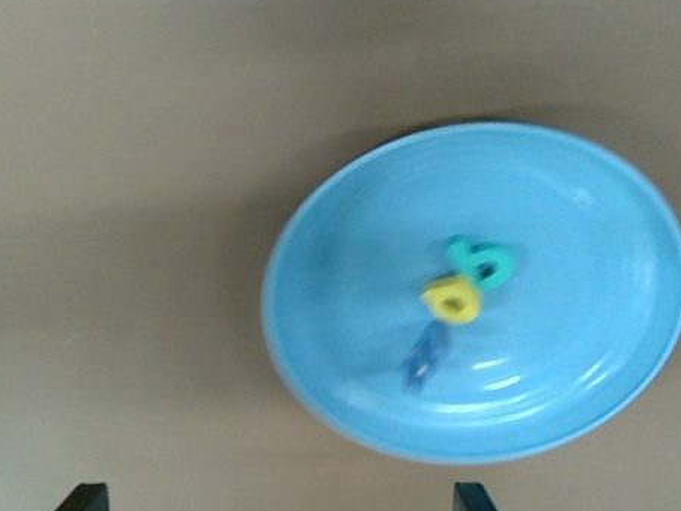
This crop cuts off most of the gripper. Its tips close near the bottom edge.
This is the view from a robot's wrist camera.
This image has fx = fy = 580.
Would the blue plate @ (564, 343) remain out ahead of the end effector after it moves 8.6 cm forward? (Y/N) Y
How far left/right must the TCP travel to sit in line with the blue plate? right 13.5 cm
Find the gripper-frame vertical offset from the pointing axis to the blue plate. up 1.6 cm
